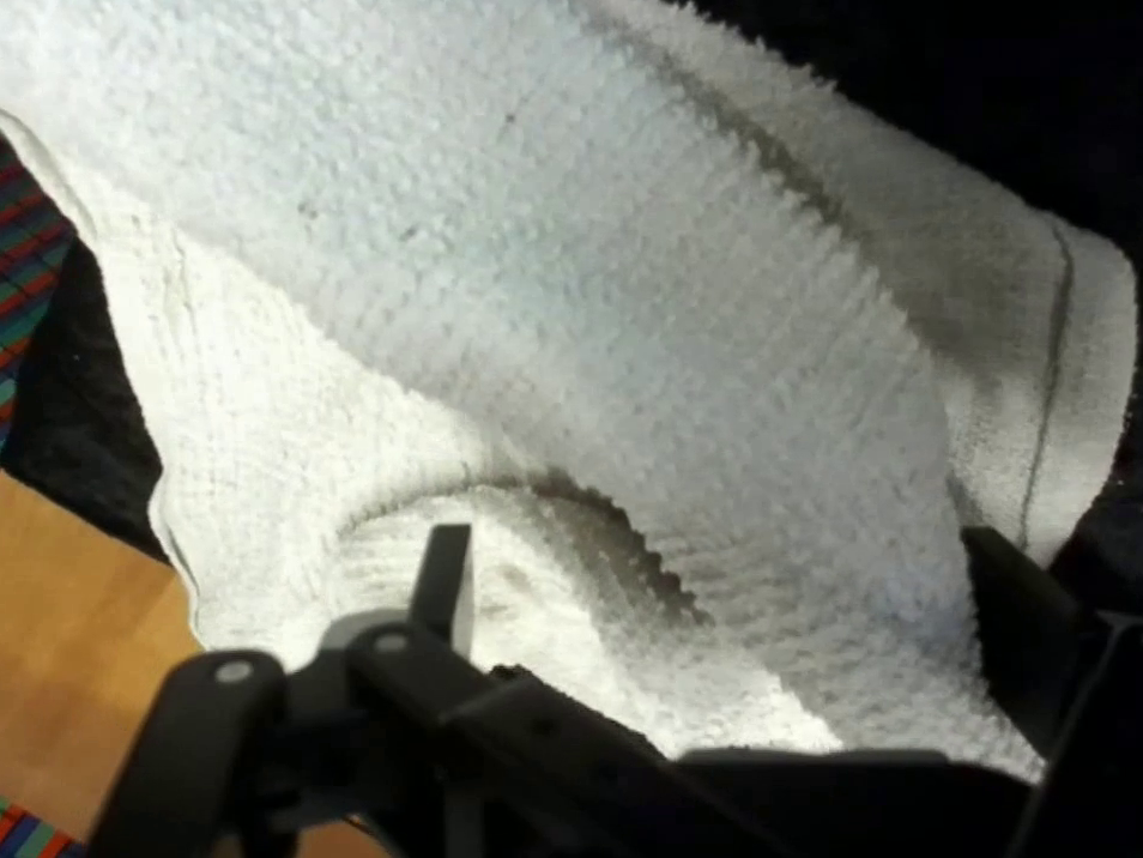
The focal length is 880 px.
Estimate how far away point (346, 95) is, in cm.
14.0
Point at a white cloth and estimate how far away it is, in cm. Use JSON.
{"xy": [552, 276], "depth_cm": 14.0}
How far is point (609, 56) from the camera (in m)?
0.144
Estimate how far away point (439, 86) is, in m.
0.141
